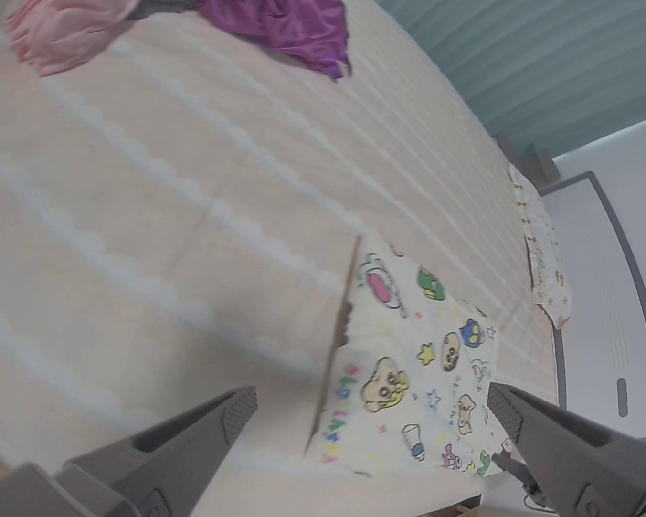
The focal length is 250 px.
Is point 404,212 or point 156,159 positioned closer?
point 156,159

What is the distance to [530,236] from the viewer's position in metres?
0.749

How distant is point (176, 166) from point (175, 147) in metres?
0.019

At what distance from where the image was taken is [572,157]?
1.039 m

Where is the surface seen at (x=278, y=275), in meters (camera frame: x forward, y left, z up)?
(0.205, 0.037, -0.014)

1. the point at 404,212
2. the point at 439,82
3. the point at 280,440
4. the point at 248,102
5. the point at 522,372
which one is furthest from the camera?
the point at 439,82

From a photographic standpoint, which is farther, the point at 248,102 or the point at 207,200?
the point at 248,102

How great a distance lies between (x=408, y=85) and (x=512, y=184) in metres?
0.758

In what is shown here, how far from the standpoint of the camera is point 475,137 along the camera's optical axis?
78.5 cm

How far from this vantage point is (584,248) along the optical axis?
801mm

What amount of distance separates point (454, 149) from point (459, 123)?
25.9cm

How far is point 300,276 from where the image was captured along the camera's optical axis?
216 mm

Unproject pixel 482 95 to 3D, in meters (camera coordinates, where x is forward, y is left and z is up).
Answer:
(1.113, -0.898, 0.992)

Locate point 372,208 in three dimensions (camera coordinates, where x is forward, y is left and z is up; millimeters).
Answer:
(293, -59, 61)

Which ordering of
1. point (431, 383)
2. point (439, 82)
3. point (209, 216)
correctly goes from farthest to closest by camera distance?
point (439, 82)
point (431, 383)
point (209, 216)

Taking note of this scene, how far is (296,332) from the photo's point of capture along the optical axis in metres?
0.196

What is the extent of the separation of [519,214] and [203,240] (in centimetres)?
111.2

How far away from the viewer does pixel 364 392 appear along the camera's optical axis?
16.9 centimetres

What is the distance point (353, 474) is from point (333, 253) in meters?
0.207

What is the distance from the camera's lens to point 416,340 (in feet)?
0.687

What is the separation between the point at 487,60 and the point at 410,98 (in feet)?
3.453

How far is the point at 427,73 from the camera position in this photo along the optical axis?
0.698 metres

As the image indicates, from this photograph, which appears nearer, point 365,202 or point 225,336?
point 225,336
